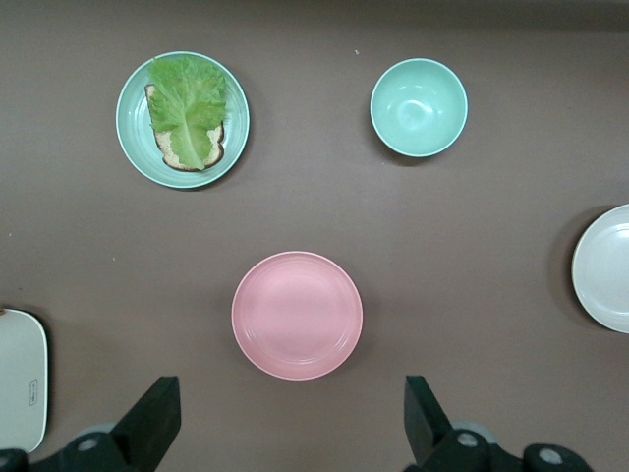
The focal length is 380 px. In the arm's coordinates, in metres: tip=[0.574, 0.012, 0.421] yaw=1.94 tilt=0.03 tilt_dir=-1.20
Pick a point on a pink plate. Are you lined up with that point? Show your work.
Pink plate: at (298, 307)
Spot straight below the gripper: (318, 257)
Offset right in the picture ≈ -0.035 m
Offset up in the picture ≈ -0.079 m
Picture right, in the arm's axes = (cos(yaw), sin(yaw)) = (cos(1.94), sin(1.94)) = (-0.361, 0.933)
Picture up, in the arm's axes = (-sin(yaw), cos(yaw)) = (-0.933, -0.361)
Move = offset right × picture right + offset up × picture up = -0.035 × (-0.361, 0.933) + (-0.079) × (-0.933, -0.361) = (0.086, -0.004) m
Goal = tip + move = (0.574, 0.012) + (0.086, -0.004) = (0.660, 0.008) m
Distance to move = √(0.086² + (-0.004)²) = 0.086 m
Lined up (within 0.02 m)? 0.086 ≥ 0.02, so no
